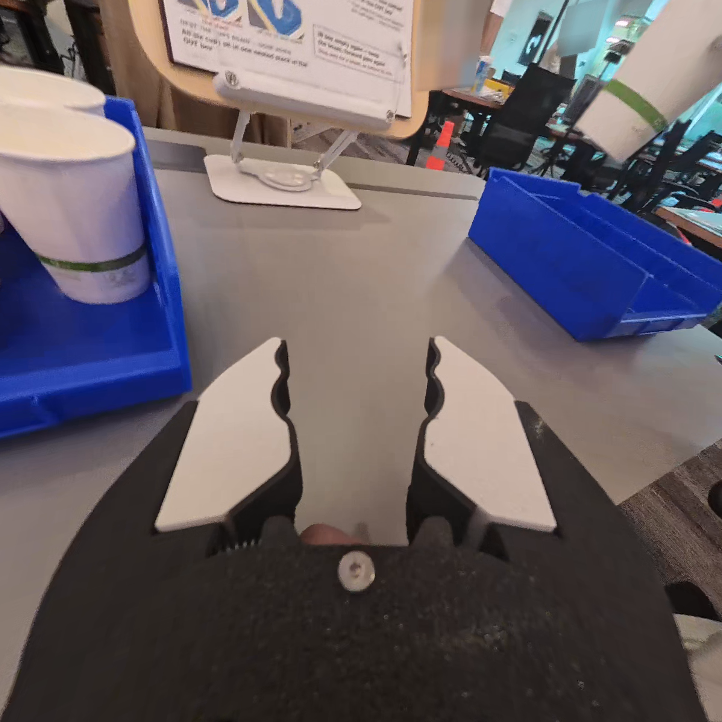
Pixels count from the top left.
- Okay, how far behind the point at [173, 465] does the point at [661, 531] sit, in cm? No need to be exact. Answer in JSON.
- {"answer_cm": 99}
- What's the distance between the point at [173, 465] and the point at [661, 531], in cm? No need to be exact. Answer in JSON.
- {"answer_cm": 158}
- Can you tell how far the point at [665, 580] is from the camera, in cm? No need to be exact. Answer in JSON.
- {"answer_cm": 94}
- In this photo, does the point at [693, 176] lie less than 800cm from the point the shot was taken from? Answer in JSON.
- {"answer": true}
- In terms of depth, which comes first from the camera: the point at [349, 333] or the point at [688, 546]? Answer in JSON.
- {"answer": "point at [349, 333]"}
